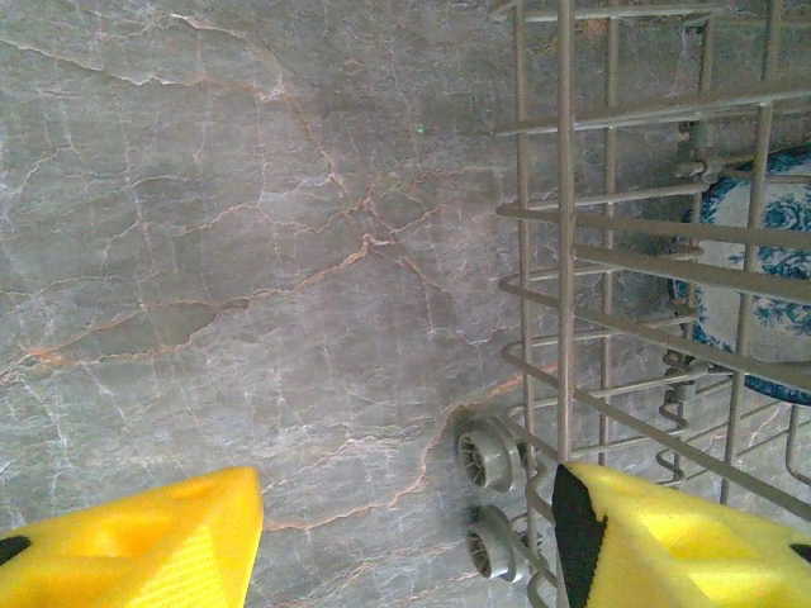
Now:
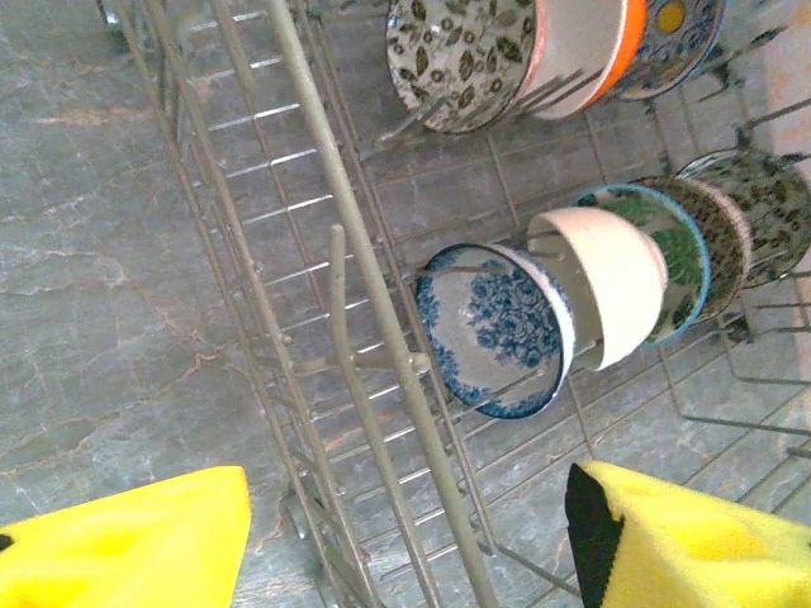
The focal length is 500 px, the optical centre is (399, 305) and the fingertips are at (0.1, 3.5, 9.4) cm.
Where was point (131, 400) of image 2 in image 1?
[267, 287]
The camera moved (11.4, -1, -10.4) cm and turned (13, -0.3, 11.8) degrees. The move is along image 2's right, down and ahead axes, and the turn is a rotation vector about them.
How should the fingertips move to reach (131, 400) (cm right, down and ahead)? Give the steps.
Same point in image 1: (267, 287)
Lens distortion: small
Without the rotation = (267, 287) rotated by (-13, 0.3, -11.8) degrees = (278, 429)
Disparity in x = 278 − 131 = 147 px
Pixels from centre = 278 − 399 = -121 px
Depth = (focal length × move right − pixels from centre × move ahead) / disparity = (500 × 11.4 − (-121) × (-10.4)) / 147 = (5700 − 1258.4) / 147 = 4441.6 / 147 = 30.2 cm
Right of the camera ≈ -16.4 cm
Down from the camera ≈ 5.8 cm
Offset = (right, down, depth) − fingertips = (-16.4, 5.8, 30.2) − (0.1, 3.5, 9.4) = (-16.5, 2.3, 20.8) cm
Between the fingers? no
